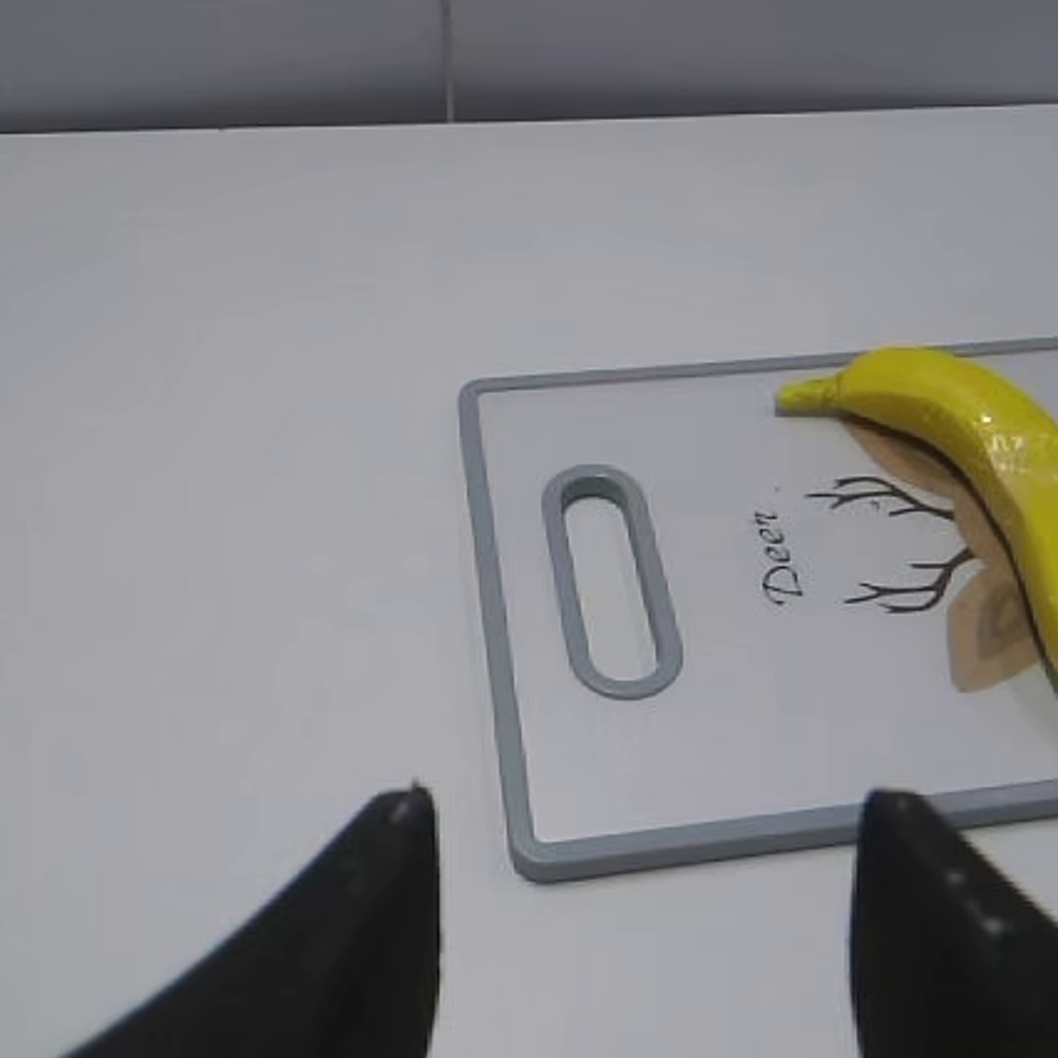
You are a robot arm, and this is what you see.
| distance camera to the handle | 18.8 inches |
| the handle real width | 1.6 inches |
| viewer distance to the board | 17.3 inches |
